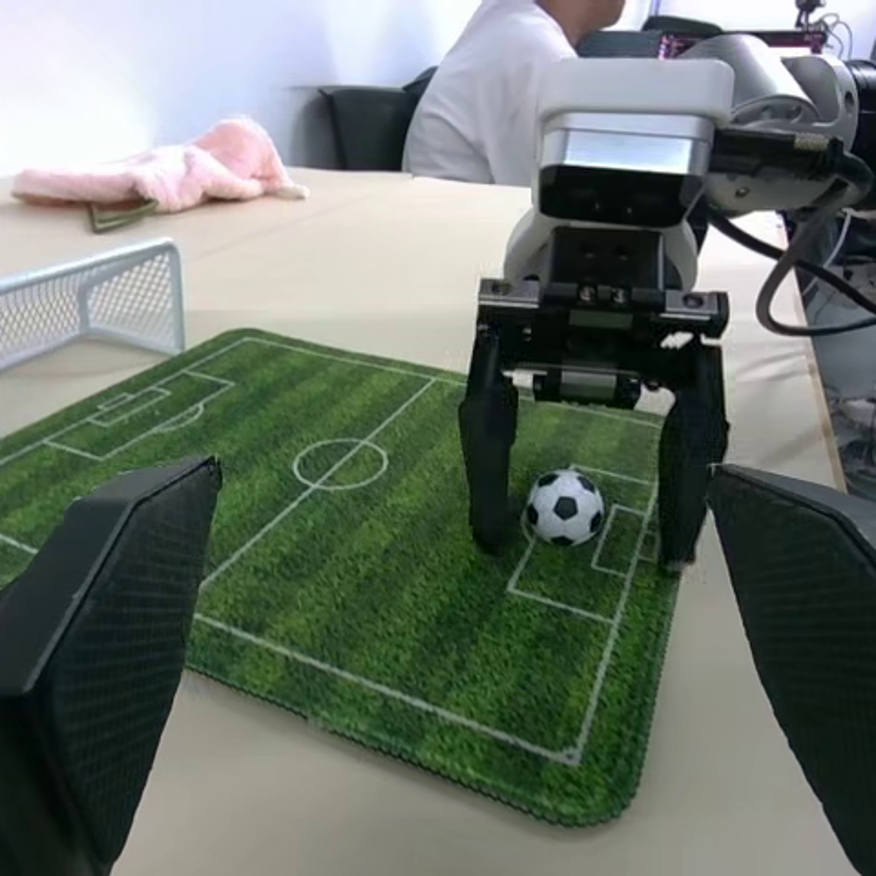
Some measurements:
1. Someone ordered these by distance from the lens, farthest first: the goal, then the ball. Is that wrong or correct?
correct
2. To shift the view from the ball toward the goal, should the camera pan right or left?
left
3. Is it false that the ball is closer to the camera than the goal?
no
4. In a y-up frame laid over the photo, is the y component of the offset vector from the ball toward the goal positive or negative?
positive
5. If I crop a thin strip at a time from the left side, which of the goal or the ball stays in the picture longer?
the ball
